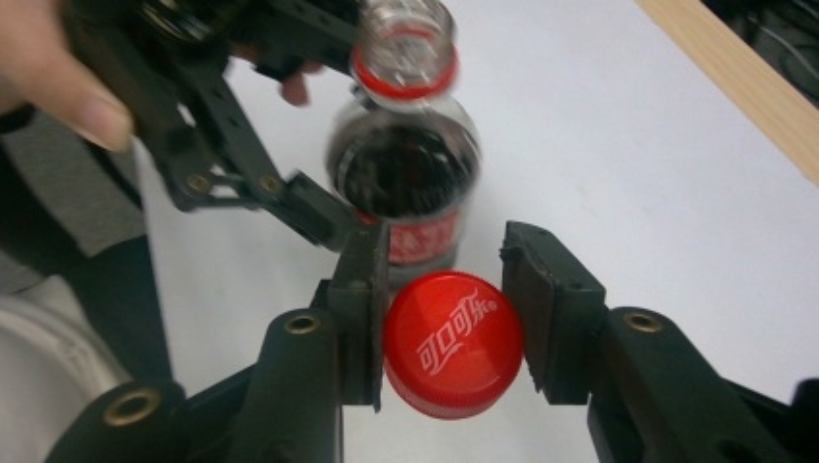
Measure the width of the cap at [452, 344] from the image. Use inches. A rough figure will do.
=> 1 in
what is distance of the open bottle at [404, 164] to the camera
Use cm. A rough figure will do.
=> 15 cm
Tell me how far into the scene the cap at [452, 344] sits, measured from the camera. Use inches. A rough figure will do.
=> 3 in
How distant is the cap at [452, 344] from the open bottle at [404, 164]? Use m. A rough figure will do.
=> 0.08 m
